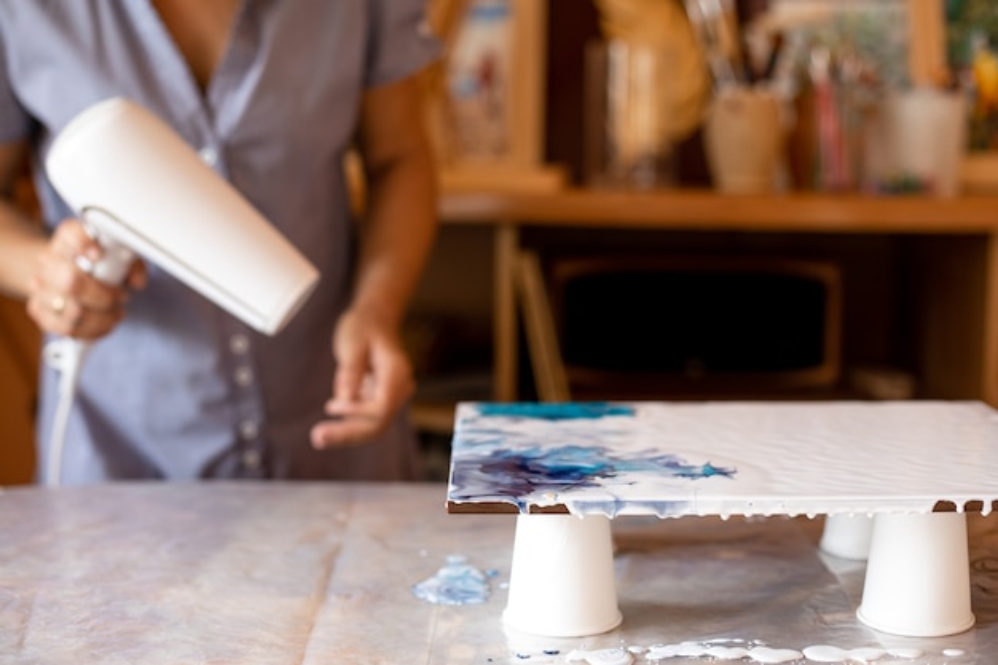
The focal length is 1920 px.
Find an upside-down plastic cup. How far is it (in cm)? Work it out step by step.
Location: (563, 576)
Edge pixels: (560, 637), (565, 515)
Size in the image = sqrt((565 - 560)^2 + (637 - 515)^2) = 122 px
True size: about 7.8 cm
Distance from the camera = focal length * true size / size in the image = 1920 * 7.8 / 122 = 122.8 cm
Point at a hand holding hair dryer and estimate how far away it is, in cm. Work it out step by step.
Location: (166, 228)
Edge pixels: (70, 123), (268, 334)
Size in the image = sqrt((268 - 70)^2 + (334 - 123)^2) = 289 px
True size: about 21.6 cm
Distance from the camera = focal length * true size / size in the image = 1920 * 21.6 / 289 = 143.5 cm
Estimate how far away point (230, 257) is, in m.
1.440
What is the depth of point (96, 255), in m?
1.481
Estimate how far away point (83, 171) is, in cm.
141.3
